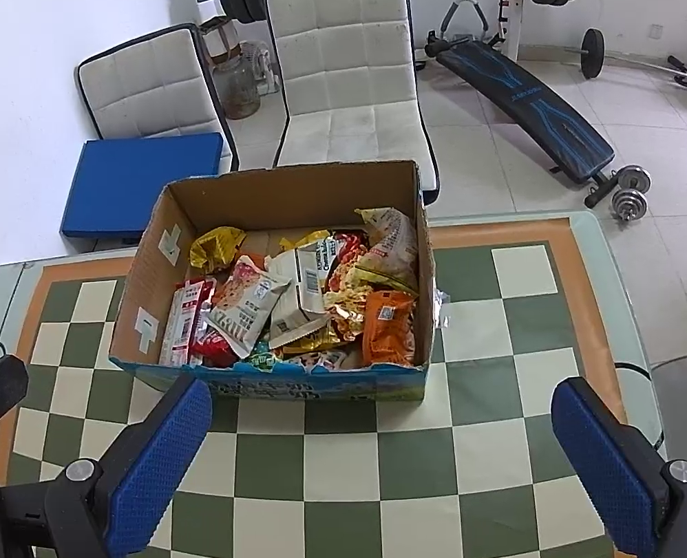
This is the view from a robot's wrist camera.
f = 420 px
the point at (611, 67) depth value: 198.7 cm
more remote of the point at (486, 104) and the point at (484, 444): the point at (486, 104)
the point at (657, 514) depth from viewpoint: 5.8 cm
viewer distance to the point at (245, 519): 41.0 cm
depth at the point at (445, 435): 43.2 cm
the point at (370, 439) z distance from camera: 44.4 cm
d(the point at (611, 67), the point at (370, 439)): 266.1 cm
